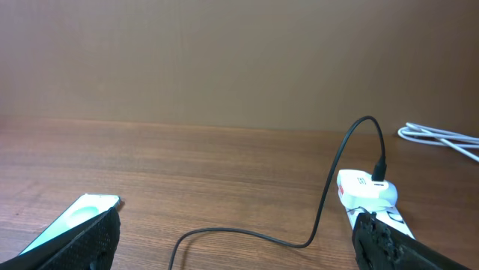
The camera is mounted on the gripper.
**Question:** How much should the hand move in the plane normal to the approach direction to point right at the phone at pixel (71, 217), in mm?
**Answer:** Shift 238 mm left and 179 mm down.

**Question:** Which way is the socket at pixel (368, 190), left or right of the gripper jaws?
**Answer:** Right for the socket at pixel (368, 190).

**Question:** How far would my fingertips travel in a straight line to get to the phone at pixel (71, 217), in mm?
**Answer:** 353 mm from the fingertips.

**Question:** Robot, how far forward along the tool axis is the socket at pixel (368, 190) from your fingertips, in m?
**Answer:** Looks like 0.192 m.

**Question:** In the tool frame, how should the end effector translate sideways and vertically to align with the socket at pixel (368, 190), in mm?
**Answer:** Shift 175 mm right and 131 mm down.

